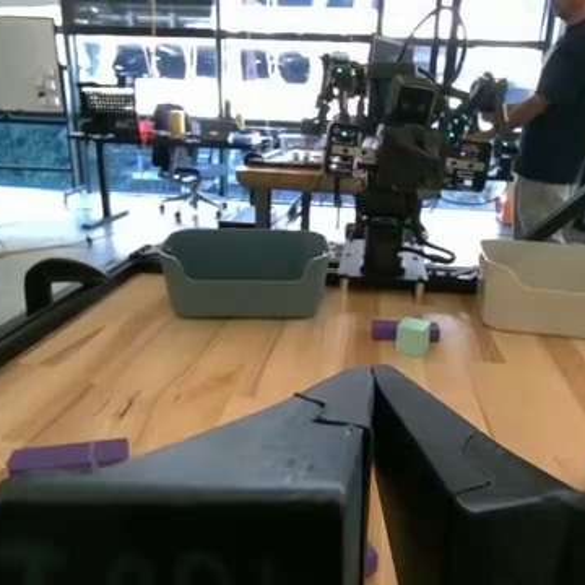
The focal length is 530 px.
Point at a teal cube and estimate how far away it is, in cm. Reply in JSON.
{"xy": [413, 330], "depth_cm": 55.1}
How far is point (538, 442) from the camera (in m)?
0.414
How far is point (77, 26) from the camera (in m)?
3.790
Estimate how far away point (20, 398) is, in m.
0.447
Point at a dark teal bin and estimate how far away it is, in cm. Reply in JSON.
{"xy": [268, 259], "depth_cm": 72.5}
